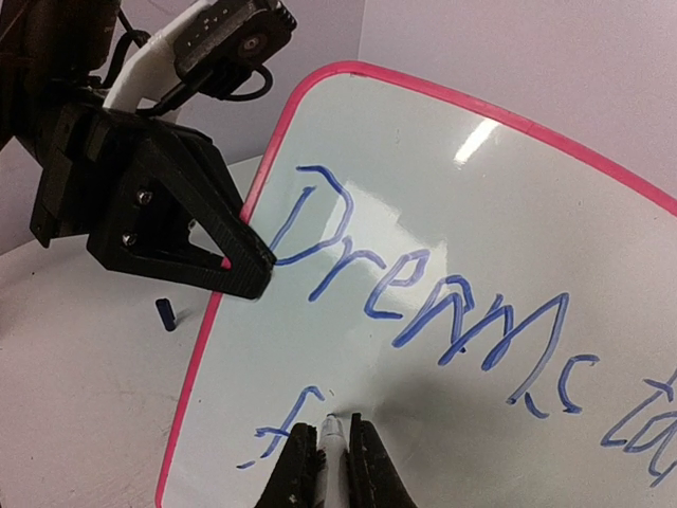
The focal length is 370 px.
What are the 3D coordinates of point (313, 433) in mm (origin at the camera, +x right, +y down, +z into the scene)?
(-4, 45, 85)

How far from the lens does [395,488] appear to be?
6.1cm

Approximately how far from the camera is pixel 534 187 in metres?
0.110

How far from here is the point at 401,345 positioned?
0.421 ft

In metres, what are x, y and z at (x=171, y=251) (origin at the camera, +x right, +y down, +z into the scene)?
(-0.074, -0.001, 0.160)

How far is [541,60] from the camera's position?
39.3 centimetres

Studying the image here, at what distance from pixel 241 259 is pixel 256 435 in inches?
3.25

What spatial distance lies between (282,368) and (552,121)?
0.487 meters

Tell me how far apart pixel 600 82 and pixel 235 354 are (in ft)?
1.661

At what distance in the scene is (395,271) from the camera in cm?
12.9

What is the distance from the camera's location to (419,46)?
0.533m

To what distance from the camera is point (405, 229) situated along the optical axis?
0.419 feet

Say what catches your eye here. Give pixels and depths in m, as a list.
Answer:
- whiteboard [402, 169]: 0.128 m

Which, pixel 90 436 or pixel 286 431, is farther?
pixel 90 436

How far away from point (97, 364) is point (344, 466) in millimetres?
324

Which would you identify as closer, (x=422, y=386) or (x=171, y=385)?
(x=422, y=386)

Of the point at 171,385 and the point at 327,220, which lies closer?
the point at 327,220

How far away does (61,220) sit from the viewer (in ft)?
0.412
